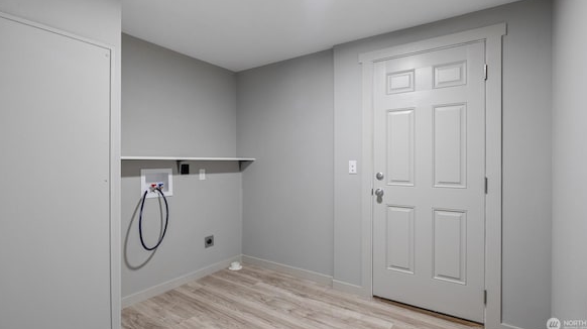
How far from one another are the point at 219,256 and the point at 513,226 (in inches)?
113

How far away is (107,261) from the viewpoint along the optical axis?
177cm

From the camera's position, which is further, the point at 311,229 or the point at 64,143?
the point at 311,229

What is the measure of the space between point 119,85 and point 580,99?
2.57m

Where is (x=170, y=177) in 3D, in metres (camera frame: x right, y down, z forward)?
(-1.24, 0.13, 2.87)

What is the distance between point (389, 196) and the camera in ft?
8.29

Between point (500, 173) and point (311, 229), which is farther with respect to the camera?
point (311, 229)

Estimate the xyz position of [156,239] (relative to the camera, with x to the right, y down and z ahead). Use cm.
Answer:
(-132, 73, 275)

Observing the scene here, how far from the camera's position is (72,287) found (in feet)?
5.32

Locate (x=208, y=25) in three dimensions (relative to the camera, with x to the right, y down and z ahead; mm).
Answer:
(-721, -1174, 2379)

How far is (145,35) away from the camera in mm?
2552

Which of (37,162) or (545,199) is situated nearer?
(37,162)

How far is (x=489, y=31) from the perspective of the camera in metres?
2.08

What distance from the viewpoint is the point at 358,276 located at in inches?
107

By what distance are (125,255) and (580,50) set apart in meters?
3.37

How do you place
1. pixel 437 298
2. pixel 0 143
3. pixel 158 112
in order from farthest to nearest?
1. pixel 158 112
2. pixel 437 298
3. pixel 0 143

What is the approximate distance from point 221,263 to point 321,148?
5.92 feet

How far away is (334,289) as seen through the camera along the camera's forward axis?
285cm

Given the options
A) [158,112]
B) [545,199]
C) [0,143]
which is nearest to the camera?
[0,143]

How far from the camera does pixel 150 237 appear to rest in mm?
2706

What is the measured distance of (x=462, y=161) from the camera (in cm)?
222

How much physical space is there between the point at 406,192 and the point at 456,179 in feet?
1.28

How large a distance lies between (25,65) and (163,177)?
1.51 meters
